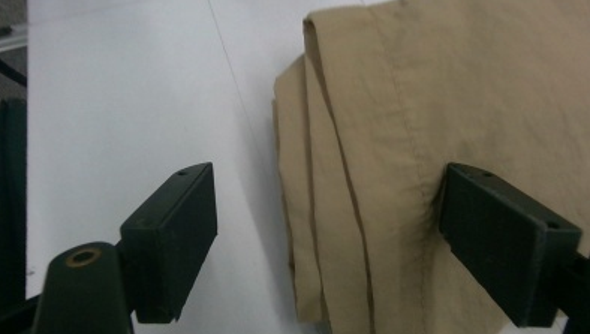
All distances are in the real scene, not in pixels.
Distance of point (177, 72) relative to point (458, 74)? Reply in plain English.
I'd say 0.143 meters.
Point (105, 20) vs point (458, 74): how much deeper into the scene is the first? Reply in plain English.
By about 0.096 meters.
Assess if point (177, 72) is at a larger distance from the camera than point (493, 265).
yes
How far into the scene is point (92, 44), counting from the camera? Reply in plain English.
I'd estimate 0.188 meters.
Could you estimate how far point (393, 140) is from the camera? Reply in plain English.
That's 0.096 meters.
